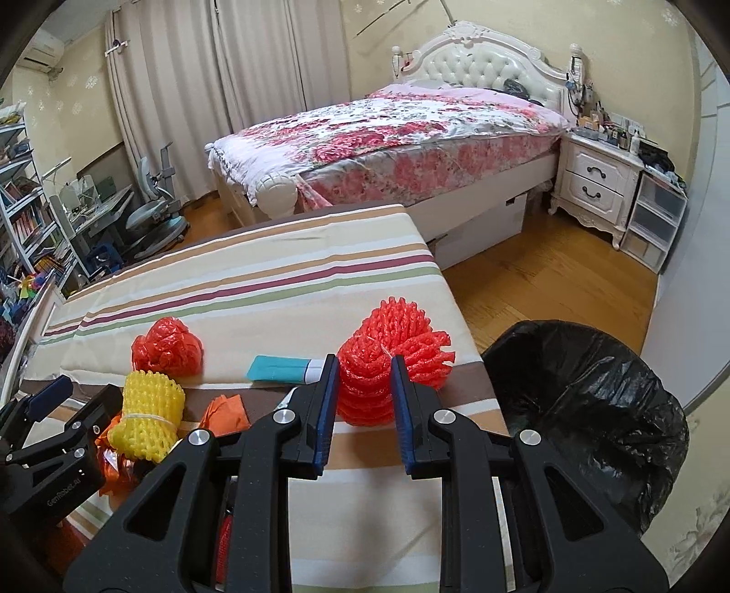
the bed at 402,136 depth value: 73.0 cm
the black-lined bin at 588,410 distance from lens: 23.3 cm
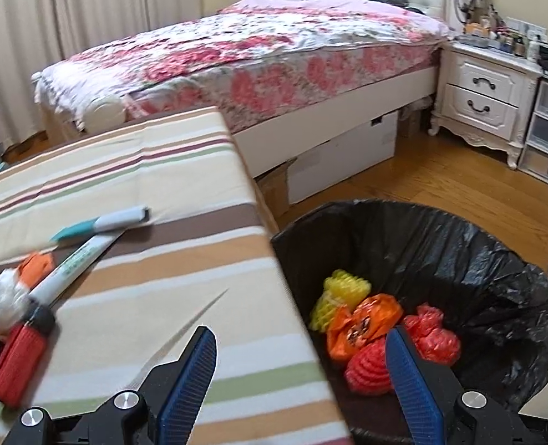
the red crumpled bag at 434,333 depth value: 29.5 cm
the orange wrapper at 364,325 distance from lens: 31.9 cm
